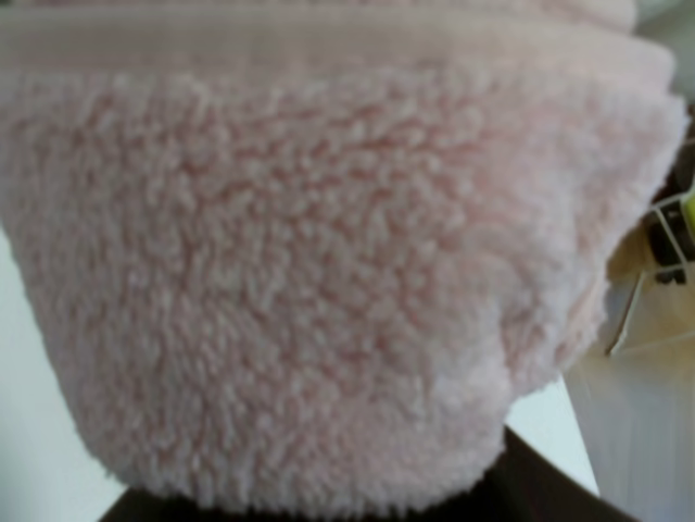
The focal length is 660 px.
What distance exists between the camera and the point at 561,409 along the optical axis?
0.400m

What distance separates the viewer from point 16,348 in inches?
8.13

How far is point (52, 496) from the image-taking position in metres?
0.205

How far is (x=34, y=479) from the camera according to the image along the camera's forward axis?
203 millimetres

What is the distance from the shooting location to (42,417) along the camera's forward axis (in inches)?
8.19

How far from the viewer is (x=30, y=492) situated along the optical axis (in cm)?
20.2
